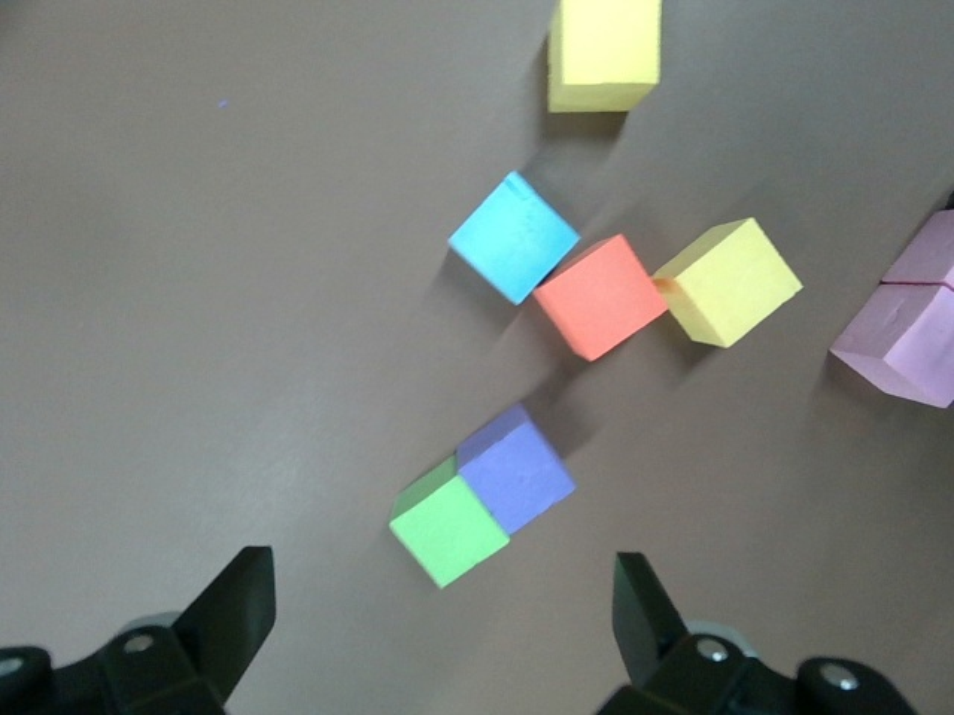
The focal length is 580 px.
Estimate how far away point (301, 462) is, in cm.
44.6
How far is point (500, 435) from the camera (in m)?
0.397
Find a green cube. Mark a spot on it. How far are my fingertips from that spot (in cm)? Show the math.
Where the fingertips would meet: pixel (445, 582), depth ≈ 16.4 cm
Green cube: pixel (446, 525), depth ≈ 39.3 cm
Forward = object depth − fingertip depth = 39.3 − 16.4 = 22.9 cm
Right of the fingertips ≈ -1.4 cm
Down from the fingertips ≈ 4.8 cm
Total distance = √(forward² + right² + down²) = √(22.9² + (-1.4)² + 4.8²) = 23.4 cm
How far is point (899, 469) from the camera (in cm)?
46.0
